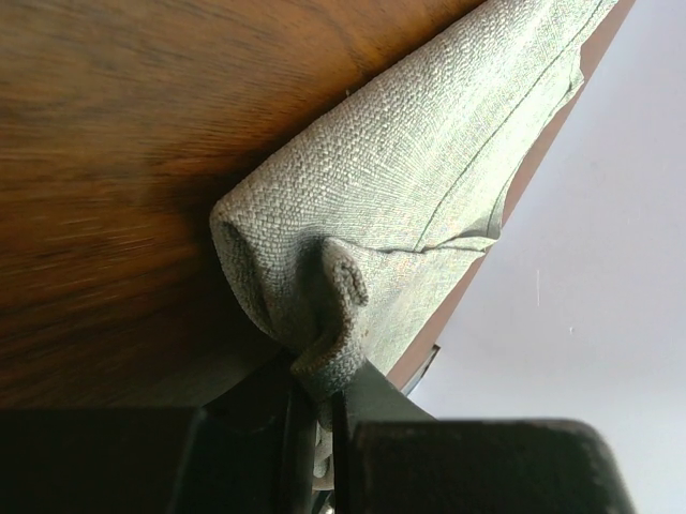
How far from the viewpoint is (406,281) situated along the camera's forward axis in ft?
0.697

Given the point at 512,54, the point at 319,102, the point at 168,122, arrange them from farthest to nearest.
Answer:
1. the point at 512,54
2. the point at 319,102
3. the point at 168,122

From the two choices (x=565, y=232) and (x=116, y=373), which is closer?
(x=116, y=373)

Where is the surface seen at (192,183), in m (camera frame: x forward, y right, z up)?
(0.068, -0.026, 0.013)

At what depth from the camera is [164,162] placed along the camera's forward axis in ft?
0.201

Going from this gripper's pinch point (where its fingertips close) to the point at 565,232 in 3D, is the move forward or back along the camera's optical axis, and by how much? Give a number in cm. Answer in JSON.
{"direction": "forward", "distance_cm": 49.9}

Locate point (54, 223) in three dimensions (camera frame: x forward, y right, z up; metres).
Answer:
(0.052, -0.037, 0.005)

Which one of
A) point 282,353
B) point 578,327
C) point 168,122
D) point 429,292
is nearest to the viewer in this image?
point 168,122

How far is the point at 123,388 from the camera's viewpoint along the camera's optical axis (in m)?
0.081

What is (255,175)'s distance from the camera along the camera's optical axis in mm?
79

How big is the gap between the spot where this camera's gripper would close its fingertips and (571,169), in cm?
61.0

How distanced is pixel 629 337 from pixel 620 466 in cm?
21.8

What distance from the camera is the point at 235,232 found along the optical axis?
0.261ft

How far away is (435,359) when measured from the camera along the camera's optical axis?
800 millimetres

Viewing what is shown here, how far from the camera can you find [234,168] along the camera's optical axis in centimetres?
7.5

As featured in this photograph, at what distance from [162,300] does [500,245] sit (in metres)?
0.686

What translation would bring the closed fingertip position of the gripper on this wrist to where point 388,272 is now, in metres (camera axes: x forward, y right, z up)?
(0.028, 0.024, 0.019)

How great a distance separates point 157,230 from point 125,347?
24 millimetres

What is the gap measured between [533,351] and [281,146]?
724 mm

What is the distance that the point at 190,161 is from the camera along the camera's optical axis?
65 millimetres

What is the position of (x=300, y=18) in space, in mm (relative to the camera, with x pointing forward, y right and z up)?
(68, -8, 40)

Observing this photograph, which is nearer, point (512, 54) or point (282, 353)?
point (282, 353)

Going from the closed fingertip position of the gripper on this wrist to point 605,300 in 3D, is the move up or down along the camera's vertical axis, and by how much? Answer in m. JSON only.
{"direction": "down", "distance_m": 0.037}

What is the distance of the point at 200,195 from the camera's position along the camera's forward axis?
7.1 centimetres

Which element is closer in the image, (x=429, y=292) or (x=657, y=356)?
(x=429, y=292)

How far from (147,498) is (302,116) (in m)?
0.071

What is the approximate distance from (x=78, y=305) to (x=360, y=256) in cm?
8.8
